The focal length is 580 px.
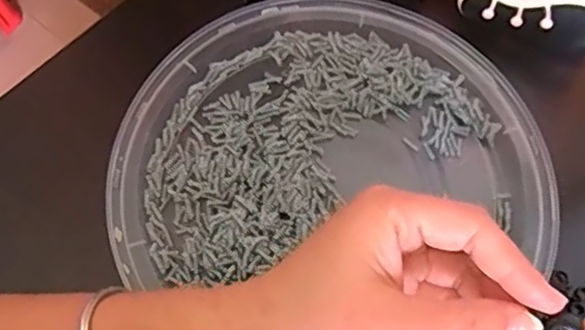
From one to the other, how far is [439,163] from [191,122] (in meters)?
0.15

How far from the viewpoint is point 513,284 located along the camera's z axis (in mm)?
216

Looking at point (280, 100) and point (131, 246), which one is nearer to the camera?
point (131, 246)

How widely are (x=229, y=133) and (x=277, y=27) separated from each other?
7.8 cm

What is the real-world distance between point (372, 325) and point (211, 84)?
0.20m

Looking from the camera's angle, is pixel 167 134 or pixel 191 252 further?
pixel 167 134

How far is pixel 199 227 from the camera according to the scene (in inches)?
12.50

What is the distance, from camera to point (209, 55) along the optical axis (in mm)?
358

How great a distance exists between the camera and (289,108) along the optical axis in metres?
0.35

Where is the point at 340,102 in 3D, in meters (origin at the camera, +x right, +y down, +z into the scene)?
(0.028, -0.037, 0.354)

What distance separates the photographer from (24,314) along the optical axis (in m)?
0.25

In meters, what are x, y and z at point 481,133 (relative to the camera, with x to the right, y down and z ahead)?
(0.111, -0.018, 0.351)

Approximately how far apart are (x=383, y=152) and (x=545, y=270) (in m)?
0.11

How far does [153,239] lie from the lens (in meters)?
0.32

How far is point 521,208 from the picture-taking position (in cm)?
33.3

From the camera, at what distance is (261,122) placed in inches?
13.66

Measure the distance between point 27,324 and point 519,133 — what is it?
0.28m

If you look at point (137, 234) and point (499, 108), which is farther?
point (499, 108)

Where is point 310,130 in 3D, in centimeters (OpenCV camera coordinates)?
(1.0, -2.0, 34.6)

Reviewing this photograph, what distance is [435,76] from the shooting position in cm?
36.4

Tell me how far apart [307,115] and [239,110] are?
40 mm
